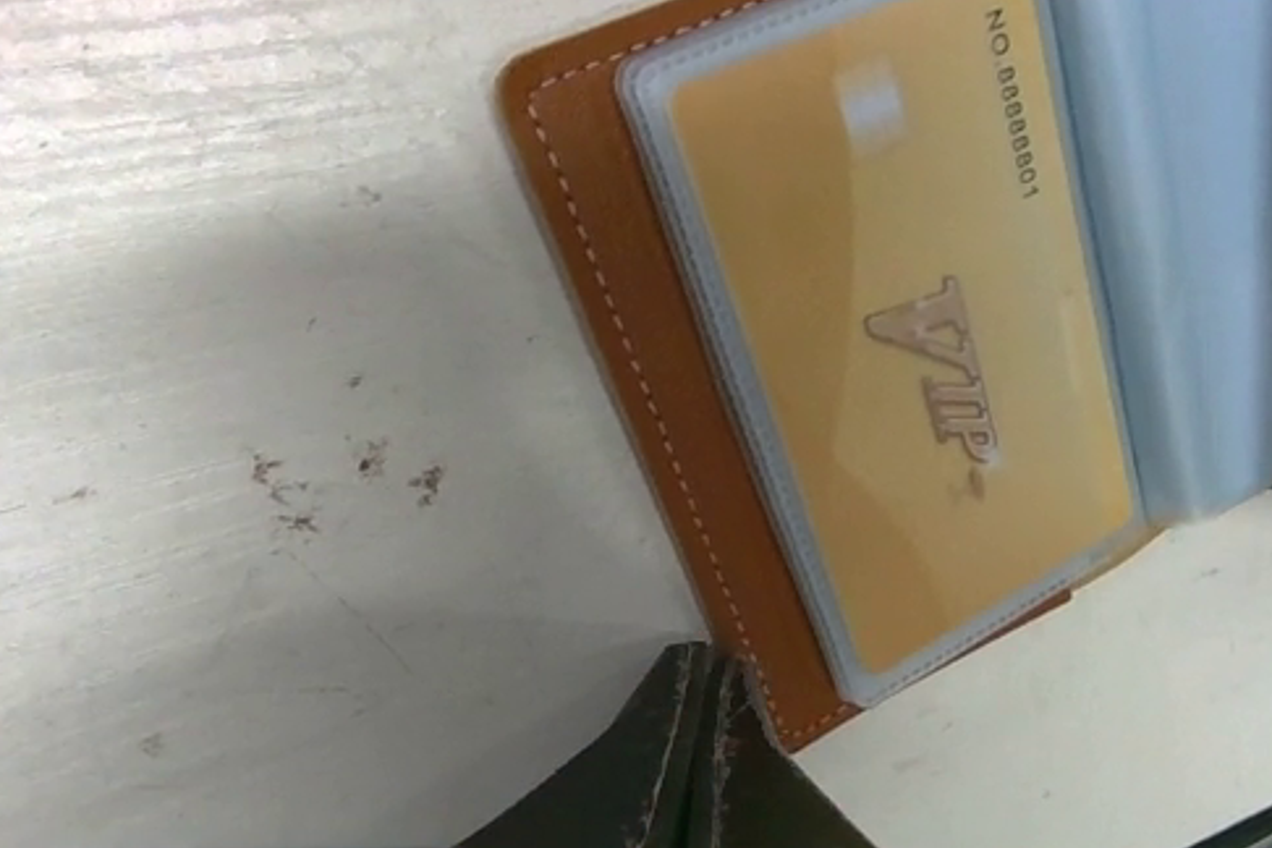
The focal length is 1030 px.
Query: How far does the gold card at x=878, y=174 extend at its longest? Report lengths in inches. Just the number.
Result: 3.5
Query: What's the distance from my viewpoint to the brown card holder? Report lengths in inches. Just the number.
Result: 4.7
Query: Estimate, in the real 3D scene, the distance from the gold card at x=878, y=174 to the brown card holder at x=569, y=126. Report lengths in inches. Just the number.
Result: 1.6
